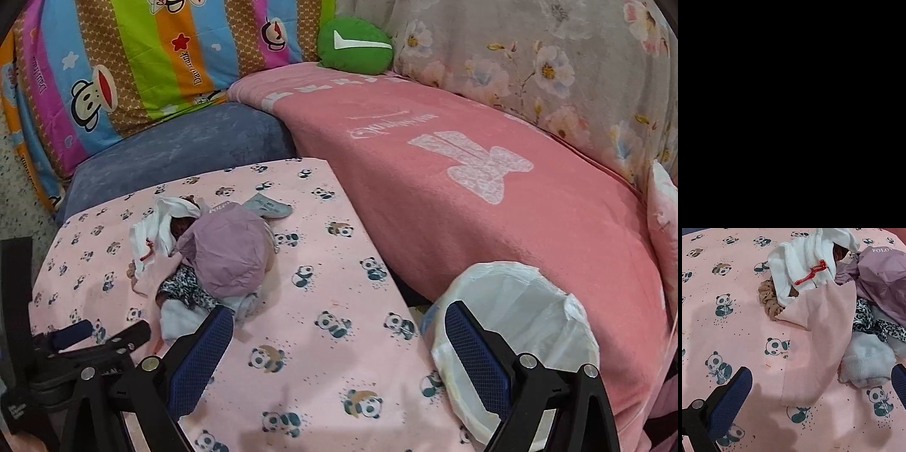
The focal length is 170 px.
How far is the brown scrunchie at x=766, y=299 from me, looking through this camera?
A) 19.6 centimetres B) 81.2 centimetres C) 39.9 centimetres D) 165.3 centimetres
A)
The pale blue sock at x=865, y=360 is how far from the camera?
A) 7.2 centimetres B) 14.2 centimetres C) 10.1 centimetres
B)
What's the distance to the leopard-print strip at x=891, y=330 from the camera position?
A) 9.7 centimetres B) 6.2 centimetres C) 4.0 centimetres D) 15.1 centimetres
D)
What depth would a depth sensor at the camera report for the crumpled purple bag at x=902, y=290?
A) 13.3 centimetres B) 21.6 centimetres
A)
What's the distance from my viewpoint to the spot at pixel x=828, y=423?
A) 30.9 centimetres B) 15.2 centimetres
B)
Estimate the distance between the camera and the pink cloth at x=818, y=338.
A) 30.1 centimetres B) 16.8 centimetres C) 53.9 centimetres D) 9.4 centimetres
B)
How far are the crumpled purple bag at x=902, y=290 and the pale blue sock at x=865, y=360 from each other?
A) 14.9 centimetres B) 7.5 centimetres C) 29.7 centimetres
B)
